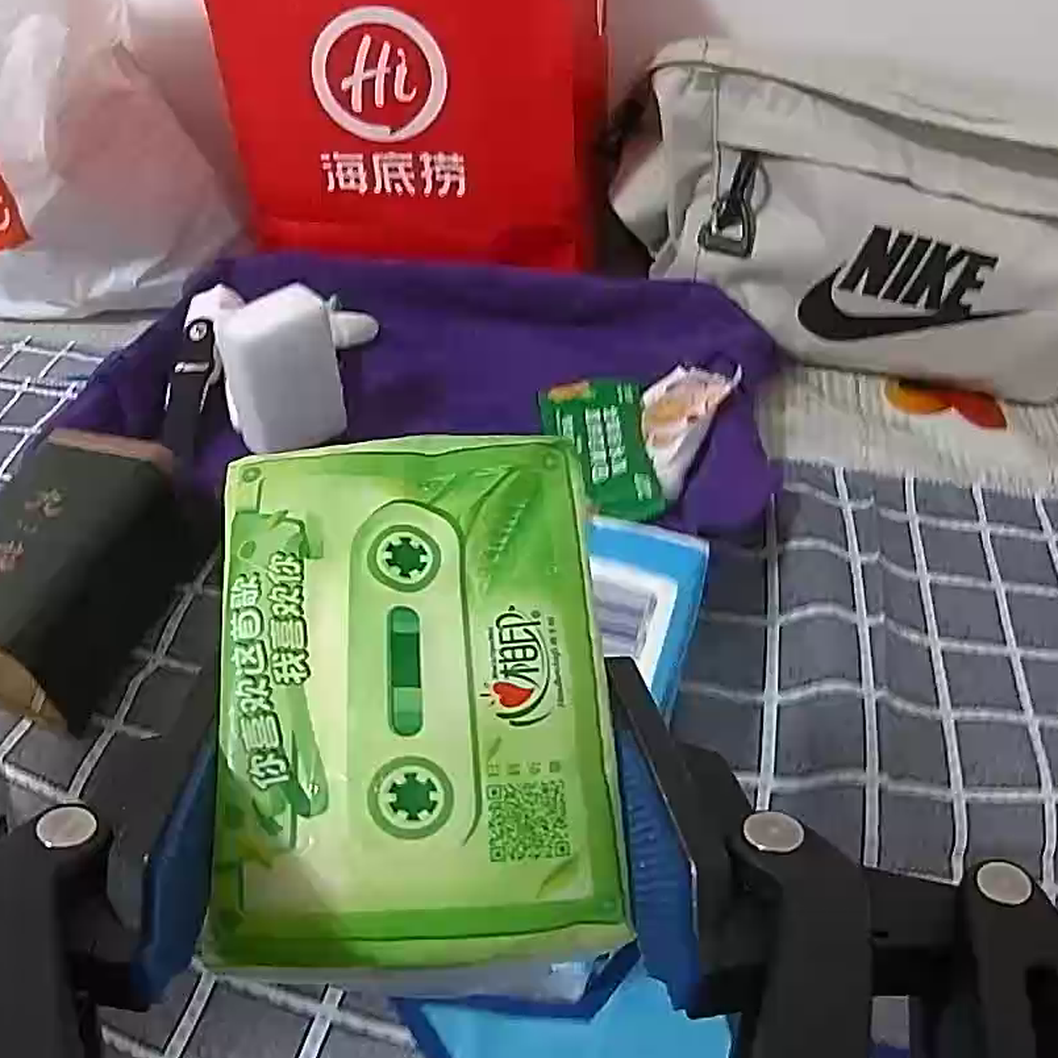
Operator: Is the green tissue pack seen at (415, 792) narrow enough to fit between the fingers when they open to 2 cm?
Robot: No
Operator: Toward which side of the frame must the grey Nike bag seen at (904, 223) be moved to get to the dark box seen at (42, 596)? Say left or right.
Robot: left
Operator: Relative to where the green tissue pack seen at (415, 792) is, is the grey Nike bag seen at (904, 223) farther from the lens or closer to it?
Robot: farther
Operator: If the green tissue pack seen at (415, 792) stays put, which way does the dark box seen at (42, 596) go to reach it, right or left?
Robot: right
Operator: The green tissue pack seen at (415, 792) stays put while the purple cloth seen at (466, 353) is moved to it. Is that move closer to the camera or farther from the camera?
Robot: closer
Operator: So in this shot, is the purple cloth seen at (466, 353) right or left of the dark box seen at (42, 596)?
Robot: right
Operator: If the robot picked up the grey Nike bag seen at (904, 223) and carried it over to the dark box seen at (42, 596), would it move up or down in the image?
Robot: down
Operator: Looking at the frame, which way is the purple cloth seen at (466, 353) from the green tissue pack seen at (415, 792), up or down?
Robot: up
